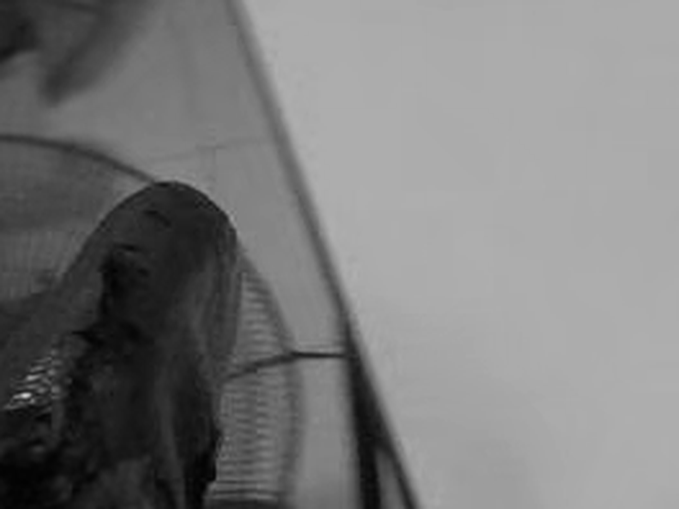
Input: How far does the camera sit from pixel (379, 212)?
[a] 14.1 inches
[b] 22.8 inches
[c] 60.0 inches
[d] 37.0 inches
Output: a
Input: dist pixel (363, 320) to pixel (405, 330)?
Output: 0.5 inches
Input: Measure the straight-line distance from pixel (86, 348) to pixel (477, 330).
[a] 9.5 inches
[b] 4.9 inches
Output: a
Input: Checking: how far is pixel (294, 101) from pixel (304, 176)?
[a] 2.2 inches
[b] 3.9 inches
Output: a
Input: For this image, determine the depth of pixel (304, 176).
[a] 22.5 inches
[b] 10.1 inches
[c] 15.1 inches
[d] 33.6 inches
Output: c
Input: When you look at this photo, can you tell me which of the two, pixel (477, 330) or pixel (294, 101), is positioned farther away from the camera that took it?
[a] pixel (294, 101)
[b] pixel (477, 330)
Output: a
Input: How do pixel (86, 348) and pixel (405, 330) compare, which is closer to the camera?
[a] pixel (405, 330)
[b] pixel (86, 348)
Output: b
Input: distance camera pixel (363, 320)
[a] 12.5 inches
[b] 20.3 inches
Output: a
